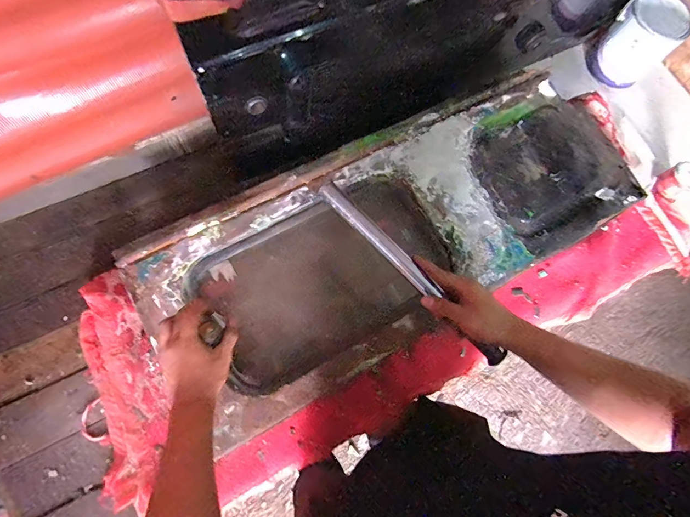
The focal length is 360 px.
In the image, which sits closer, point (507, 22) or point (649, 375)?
point (649, 375)

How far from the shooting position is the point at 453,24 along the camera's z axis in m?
0.735

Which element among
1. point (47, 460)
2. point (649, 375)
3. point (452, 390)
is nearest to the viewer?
point (649, 375)

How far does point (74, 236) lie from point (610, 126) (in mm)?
1164

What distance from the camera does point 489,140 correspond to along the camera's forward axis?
783mm

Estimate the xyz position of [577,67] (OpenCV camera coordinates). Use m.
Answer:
(0.582, -0.478, 0.923)

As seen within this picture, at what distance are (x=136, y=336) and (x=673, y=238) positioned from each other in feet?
3.728

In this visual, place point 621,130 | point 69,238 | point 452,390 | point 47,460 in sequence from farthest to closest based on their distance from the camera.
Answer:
1. point 452,390
2. point 621,130
3. point 69,238
4. point 47,460

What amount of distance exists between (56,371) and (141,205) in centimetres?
33.7

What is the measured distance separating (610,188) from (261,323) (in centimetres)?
77.4

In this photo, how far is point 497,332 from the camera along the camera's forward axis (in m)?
0.462

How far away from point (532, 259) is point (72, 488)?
0.904 meters

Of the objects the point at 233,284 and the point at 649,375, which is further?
the point at 233,284

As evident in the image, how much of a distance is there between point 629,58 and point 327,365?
105.6 centimetres

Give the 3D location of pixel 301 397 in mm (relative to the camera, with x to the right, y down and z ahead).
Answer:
(-71, 229, 595)

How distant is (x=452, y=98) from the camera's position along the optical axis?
77.1 cm

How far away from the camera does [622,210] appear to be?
763mm

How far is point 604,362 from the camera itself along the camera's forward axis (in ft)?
1.410

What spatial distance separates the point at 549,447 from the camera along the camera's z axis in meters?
1.317

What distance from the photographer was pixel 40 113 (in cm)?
48.8

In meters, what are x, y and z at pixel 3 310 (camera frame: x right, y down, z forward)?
(-0.621, 0.095, 0.664)

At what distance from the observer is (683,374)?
1453 mm

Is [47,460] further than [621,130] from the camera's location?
No
